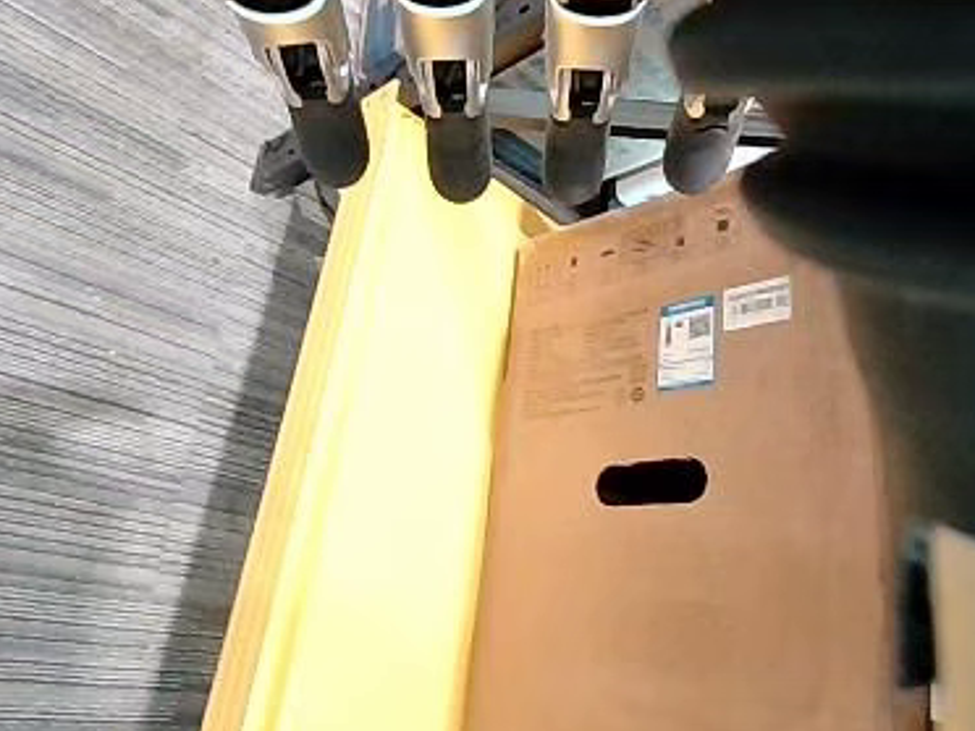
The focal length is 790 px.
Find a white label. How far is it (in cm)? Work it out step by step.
Pixel: (753, 305)
Edge pixels: (723, 310), (790, 297)
Size in pixels = sqrt((790 - 723)^2 + (310 - 297)^2) = 68 px
Actual size: about 4.2 cm
Distance from the camera = focal length * actual size / size in pixels = 790 * 4.2 / 68 = 48.8 cm
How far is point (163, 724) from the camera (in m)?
0.570
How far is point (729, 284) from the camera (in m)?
0.516
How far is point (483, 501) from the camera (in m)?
0.581
